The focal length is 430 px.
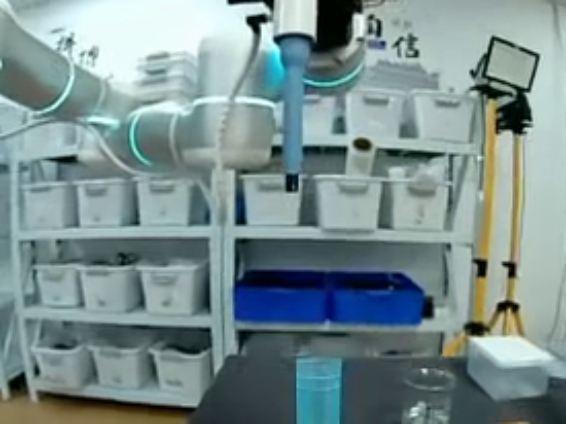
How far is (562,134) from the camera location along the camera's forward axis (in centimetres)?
233.1

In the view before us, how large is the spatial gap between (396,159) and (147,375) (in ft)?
5.663

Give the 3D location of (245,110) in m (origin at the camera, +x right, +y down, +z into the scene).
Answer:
(-0.044, -0.119, 0.496)

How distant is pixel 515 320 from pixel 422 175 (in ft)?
3.000

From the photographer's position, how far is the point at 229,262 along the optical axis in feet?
6.343

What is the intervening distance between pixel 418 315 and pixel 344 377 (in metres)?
1.274

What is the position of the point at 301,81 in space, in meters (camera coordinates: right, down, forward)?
(0.009, -0.073, 0.234)

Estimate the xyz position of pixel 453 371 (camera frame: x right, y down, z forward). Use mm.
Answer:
(298, 272, 678)

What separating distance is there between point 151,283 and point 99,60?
61.71 inches

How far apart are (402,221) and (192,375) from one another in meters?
1.236

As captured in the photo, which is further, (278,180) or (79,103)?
(278,180)

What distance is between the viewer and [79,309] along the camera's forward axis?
2029mm

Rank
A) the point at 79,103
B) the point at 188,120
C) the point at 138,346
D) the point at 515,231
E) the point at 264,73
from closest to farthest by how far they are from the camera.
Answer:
the point at 264,73
the point at 188,120
the point at 79,103
the point at 515,231
the point at 138,346

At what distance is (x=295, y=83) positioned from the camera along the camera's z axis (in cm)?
23.2

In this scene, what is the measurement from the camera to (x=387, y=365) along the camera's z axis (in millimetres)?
728

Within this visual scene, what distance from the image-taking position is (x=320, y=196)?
1868mm

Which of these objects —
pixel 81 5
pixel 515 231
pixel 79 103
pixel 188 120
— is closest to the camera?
pixel 188 120

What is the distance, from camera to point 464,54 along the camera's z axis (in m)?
2.387

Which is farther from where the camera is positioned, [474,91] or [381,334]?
[381,334]

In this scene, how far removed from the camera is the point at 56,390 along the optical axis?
78.87 inches

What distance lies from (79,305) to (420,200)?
1776mm

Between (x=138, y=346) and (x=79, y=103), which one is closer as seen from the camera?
(x=79, y=103)

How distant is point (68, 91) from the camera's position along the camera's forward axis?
621 mm
